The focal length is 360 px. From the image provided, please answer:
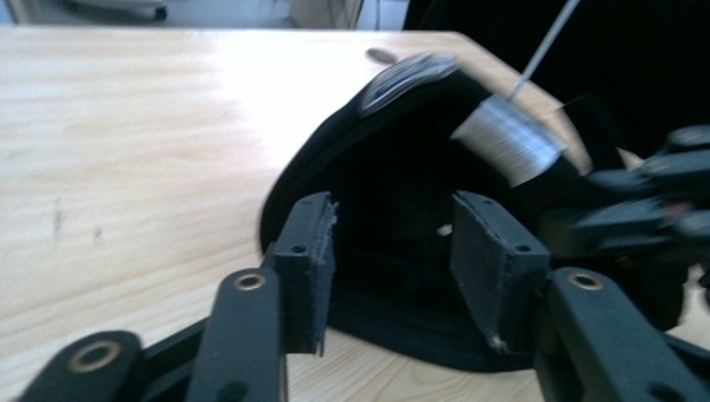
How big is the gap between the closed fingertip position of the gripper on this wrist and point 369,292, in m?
0.132

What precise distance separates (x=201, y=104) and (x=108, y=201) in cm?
14.0

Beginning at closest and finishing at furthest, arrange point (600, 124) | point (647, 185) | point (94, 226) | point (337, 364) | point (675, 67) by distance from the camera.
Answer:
point (647, 185)
point (600, 124)
point (337, 364)
point (94, 226)
point (675, 67)

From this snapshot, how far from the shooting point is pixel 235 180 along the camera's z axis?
11.45 inches

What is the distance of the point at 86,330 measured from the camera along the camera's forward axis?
19.0cm

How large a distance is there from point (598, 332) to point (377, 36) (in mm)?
600

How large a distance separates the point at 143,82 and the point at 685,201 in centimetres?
41.1

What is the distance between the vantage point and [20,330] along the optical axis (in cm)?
18.3

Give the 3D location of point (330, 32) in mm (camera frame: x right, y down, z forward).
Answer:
(-34, -254, 548)

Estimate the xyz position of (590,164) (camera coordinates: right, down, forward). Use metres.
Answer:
(0.113, -0.017, 0.171)

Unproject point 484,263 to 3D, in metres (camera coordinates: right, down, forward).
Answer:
(0.031, 0.015, 0.084)

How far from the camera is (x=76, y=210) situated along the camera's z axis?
238mm

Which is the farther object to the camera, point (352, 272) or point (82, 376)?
point (352, 272)

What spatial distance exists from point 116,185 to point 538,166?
0.885 feet

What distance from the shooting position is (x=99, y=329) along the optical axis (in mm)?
192

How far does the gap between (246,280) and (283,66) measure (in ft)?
1.365

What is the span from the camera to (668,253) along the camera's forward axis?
13.0 centimetres

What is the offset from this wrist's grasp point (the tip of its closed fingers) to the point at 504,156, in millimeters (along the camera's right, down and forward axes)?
(46, -23, 23)

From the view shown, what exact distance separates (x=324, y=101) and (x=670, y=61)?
35.99 inches

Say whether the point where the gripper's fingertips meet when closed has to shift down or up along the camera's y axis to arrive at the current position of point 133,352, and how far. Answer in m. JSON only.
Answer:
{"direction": "down", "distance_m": 0.017}

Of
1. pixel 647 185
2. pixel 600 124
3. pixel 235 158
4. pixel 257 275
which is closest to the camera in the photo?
pixel 257 275

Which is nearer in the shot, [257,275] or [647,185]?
[257,275]

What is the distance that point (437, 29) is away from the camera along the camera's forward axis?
1344 mm

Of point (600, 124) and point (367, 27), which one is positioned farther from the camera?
point (367, 27)

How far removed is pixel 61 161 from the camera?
0.261 meters

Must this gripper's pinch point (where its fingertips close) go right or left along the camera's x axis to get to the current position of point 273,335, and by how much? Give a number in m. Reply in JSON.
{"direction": "left", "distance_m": 0.023}

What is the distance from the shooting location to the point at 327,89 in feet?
1.398
